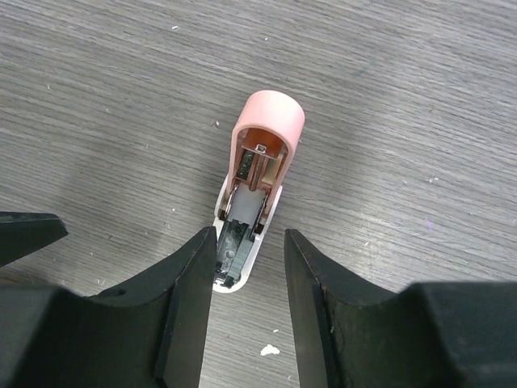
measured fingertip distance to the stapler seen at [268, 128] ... 6.4 cm.
